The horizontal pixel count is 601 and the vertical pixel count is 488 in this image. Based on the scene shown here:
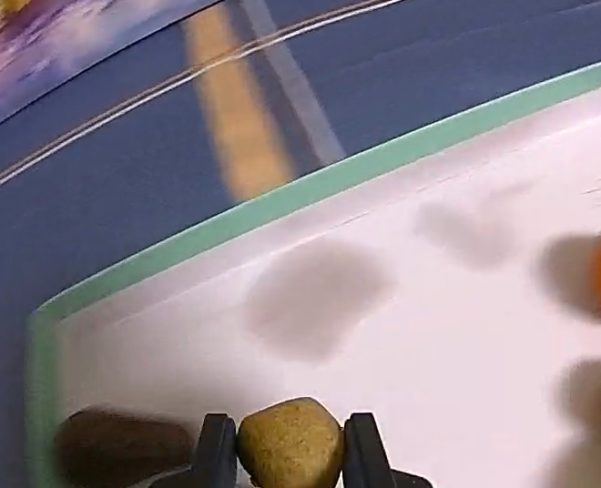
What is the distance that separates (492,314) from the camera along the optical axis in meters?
0.197

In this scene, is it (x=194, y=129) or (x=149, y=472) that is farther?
(x=194, y=129)

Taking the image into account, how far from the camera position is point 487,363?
189 mm

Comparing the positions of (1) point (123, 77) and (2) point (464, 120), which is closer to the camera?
(2) point (464, 120)

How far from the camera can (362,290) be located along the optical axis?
0.218 m

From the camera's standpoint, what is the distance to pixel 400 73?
0.889 ft

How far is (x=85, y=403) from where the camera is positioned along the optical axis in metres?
0.224

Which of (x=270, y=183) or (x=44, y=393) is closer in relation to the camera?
(x=44, y=393)

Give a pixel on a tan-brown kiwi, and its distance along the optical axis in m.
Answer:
(290, 451), 0.113 m

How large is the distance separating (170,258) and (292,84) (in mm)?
118

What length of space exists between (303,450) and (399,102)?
18.9 cm

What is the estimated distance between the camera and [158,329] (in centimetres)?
23.4

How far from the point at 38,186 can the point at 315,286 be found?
19.4 cm

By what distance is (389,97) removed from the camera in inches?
10.31

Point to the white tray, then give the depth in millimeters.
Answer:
(468,228), 218 millimeters

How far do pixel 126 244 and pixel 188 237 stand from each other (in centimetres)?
5.8

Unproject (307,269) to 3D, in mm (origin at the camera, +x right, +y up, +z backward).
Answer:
(3, -10, -229)

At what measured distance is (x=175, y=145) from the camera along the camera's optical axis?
288mm

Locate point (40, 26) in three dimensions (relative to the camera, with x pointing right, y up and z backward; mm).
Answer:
(-178, 154, -338)
